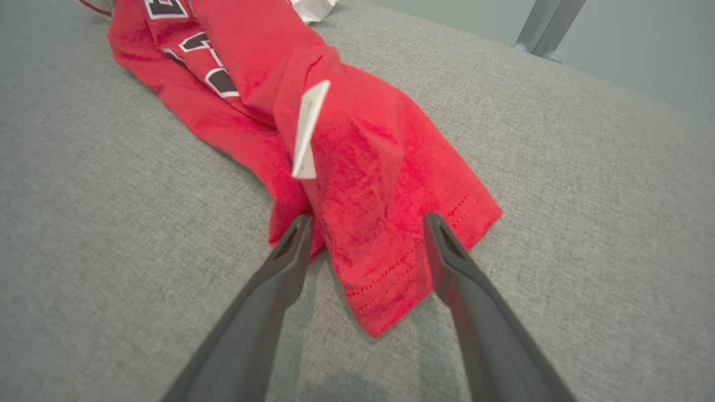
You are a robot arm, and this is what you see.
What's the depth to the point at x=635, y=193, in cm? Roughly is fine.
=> Looks like 15 centimeters.
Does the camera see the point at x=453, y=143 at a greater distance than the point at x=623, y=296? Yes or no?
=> Yes.
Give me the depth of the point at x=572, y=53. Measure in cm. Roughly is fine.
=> The camera is 46 centimeters from the point at x=572, y=53.
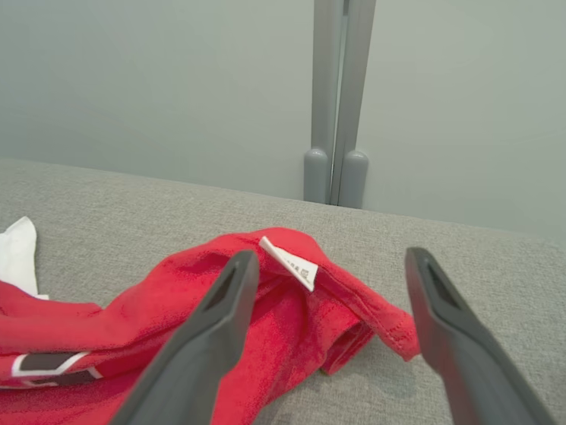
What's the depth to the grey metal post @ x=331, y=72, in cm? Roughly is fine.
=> Looks like 50 centimeters.
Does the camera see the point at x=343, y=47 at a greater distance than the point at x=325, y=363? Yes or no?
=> Yes.
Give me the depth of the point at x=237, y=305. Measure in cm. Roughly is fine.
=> The camera is 9 centimeters from the point at x=237, y=305.
